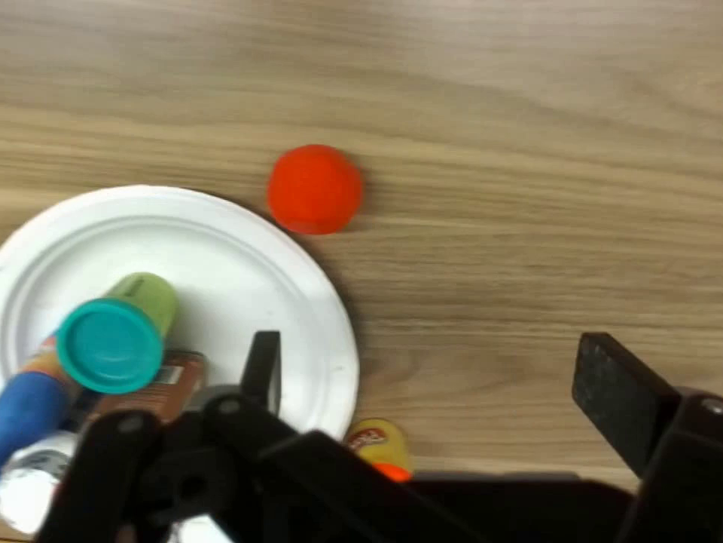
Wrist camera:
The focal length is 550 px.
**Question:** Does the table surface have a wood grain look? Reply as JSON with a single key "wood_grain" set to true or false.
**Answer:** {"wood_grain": true}

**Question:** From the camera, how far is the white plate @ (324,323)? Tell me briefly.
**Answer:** Roughly 29.9 cm.

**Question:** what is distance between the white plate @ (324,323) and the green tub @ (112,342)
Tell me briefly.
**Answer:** Just about 10.8 cm.

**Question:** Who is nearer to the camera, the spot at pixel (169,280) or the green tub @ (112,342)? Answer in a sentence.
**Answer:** The green tub @ (112,342) is nearer.

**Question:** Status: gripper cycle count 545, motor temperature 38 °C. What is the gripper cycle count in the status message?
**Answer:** 545 cycles

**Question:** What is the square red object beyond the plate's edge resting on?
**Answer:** It's round, not square, and rests on the table.

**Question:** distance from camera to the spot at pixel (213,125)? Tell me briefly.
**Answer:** Looks like 27.7 cm.

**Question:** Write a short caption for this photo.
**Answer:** Robot gripper over a cluttered plate

